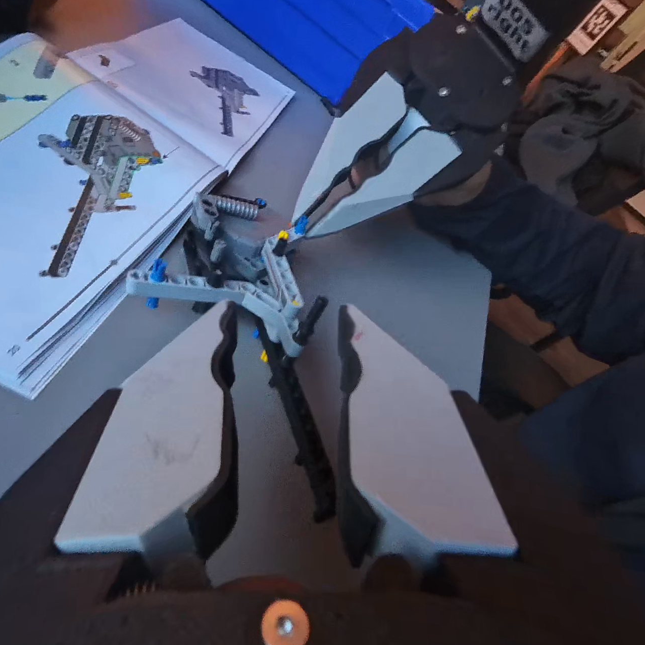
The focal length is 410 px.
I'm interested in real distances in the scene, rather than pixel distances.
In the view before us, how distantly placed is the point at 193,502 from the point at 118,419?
0.091ft

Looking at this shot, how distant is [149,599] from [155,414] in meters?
0.039

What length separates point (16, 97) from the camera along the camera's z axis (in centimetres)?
20.3

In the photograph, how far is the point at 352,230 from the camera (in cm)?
32.8

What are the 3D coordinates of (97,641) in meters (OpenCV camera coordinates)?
(-0.027, 0.038, 0.044)

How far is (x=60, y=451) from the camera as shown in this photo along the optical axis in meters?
0.072

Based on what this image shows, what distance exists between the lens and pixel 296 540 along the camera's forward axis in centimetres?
15.9

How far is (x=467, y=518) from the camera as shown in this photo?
0.067 meters

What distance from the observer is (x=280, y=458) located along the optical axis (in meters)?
0.177

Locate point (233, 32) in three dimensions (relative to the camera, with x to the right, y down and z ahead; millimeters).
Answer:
(-99, -305, 445)

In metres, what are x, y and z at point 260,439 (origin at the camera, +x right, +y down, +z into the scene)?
(-0.029, 0.054, 0.178)

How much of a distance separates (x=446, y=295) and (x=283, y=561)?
24.9cm

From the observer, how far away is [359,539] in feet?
0.242

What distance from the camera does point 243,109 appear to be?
0.349m

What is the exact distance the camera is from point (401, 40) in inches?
9.74
